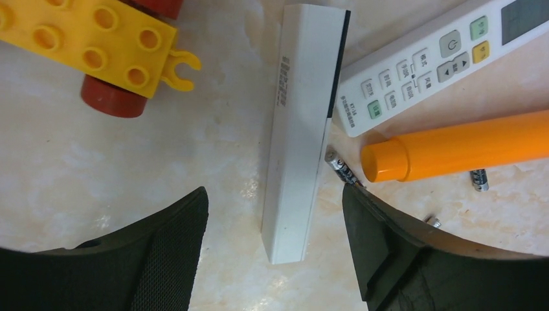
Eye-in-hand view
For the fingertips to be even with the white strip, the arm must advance 0.9 inches.
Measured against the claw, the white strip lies right.
